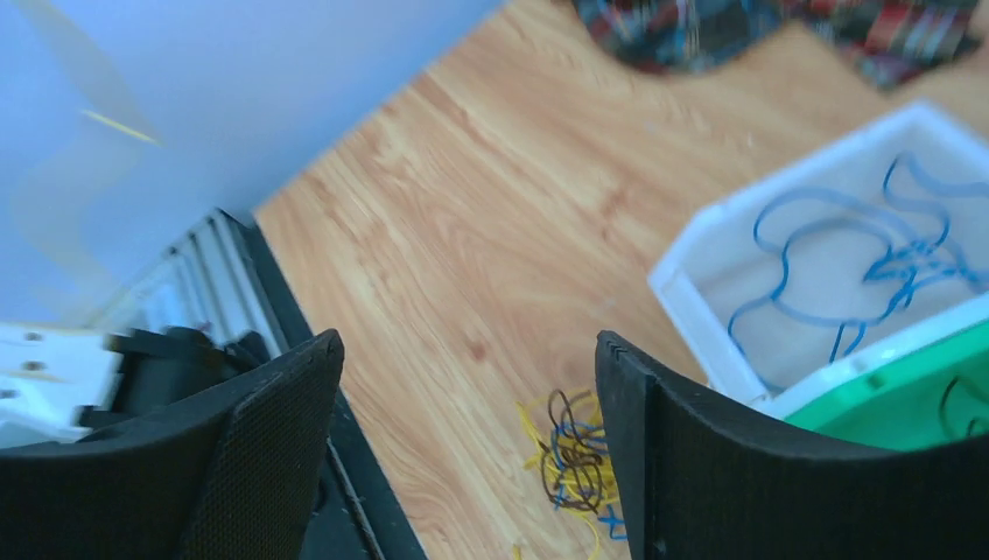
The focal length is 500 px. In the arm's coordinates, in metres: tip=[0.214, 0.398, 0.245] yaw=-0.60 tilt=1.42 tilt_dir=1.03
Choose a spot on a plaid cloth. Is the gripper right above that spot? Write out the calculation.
Plaid cloth: pixel (667, 35)
Going straight down, the gripper lands at: (585, 461)
Error right in the image ≈ 0.110 m
Error up in the image ≈ 0.365 m
Image right, in the arm's axes = (cos(yaw), sin(yaw)) = (cos(-0.60), sin(-0.60)) = (0.825, -0.565)
Image up, in the arm's axes = (-sin(yaw), cos(yaw)) = (0.565, 0.825)
Move = error right × image right + error up × image up = 0.110 × (0.825, -0.565) + 0.365 × (0.565, 0.825) = (0.297, 0.239) m
Goal = tip + move = (0.214, 0.398) + (0.297, 0.239) = (0.511, 0.637) m
Distance to move = √(0.297² + 0.239²) = 0.381 m
Lined up (within 0.02 m)? 0.381 ≥ 0.02, so no
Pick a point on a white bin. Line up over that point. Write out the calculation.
White bin: pixel (870, 212)
Going straight down, the gripper lands at: (585, 461)
Error right in the image ≈ 0.204 m
Error up in the image ≈ 0.150 m
Image right, in the arm's axes = (cos(yaw), sin(yaw)) = (cos(-0.60), sin(-0.60)) = (0.825, -0.565)
Image up, in the arm's axes = (-sin(yaw), cos(yaw)) = (0.565, 0.825)
Move = error right × image right + error up × image up = 0.204 × (0.825, -0.565) + 0.150 × (0.565, 0.825) = (0.253, 0.008) m
Goal = tip + move = (0.214, 0.398) + (0.253, 0.008) = (0.467, 0.406) m
Distance to move = √(0.253² + 0.008²) = 0.253 m
Lined up before the move (within 0.02 m)? 0.253 ≥ 0.02, so no
